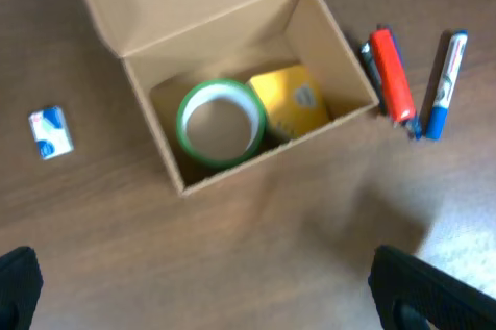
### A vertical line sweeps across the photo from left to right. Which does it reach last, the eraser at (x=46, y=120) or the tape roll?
the tape roll

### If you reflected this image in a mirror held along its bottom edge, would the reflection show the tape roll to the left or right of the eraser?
right

